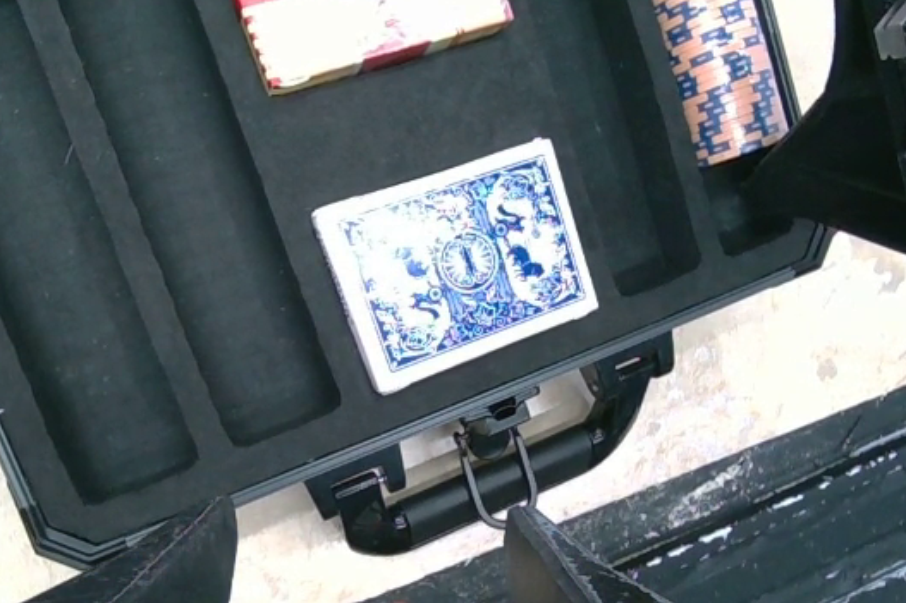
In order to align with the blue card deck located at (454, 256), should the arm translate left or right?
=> Right.
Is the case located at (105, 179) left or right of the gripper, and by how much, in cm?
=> Left by 8.9cm.
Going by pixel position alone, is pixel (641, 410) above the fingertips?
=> Yes.
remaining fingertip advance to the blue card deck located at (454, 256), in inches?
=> 5.1in.
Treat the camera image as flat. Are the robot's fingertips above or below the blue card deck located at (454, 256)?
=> Below.
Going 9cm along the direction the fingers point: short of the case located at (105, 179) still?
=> Yes.
